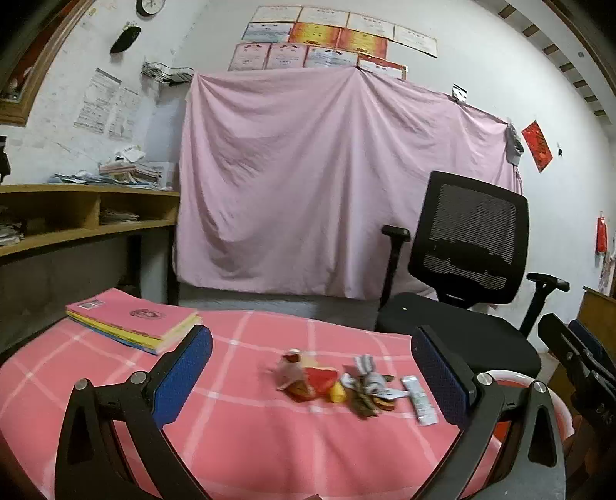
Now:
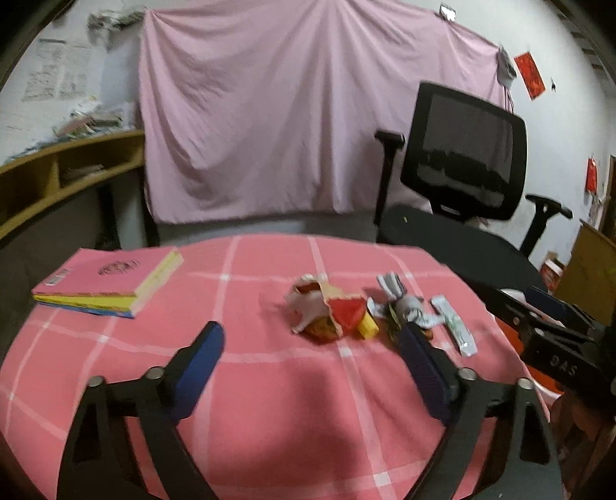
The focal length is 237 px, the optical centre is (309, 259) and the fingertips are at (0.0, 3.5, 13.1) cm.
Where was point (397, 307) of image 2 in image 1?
[364, 381]
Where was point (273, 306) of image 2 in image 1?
[268, 370]
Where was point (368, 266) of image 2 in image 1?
[353, 348]
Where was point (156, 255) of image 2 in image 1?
[179, 313]
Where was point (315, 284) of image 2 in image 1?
[297, 355]
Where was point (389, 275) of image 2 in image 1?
[364, 356]
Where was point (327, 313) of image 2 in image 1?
[303, 378]
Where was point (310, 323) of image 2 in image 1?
[290, 384]
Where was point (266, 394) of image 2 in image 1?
[249, 426]
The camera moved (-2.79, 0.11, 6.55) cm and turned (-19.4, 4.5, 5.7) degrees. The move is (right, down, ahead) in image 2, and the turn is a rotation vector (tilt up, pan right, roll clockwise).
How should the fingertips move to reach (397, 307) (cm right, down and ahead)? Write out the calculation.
In image 1: (364, 381)
Lens distortion: large, but it has little effect on this depth
With the camera's turn undone = (364, 381) rotated by (19.4, -4.5, -5.7) degrees = (347, 286)
Shift in x = 347 - 397 = -50 px
Pixels from centre = 347 - 309 = 38 px
Depth = (focal length × move right - pixels from centre × move ahead) / shift = (237 × (-2.79) - 38 × 6.55) / (-50) = (-661.23 - 248.9) / (-50) = -910.13 / (-50) = 18.2 cm
Right of the camera ≈ 7.2 cm
Down from the camera ≈ 4.0 cm
From the fingertips = (right, down, depth) - fingertips = (7.2, 4.0, 18.2) - (0.0, 3.5, 13.1) = (7.2, 0.5, 5.1) cm
Between the fingers? no
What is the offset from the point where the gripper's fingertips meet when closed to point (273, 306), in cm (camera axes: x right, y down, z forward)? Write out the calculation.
In image 1: (268, 370)
Lens distortion: too large to triangulate
Estimated depth ≈ 21.5 cm
Right of the camera = (x - centre x) × depth / focal length = (273 - 309) × 21.5 / 237 = -3.3 cm
Down from the camera = (y - centre y) × depth / focal length = (306 - 259) × 21.5 / 237 = 4.3 cm
From the fingertips = (right, down, depth) - fingertips = (-3.3, 4.3, 21.5) - (0.0, 3.5, 13.1) = (-3.3, 0.8, 8.4) cm
Between the fingers? no
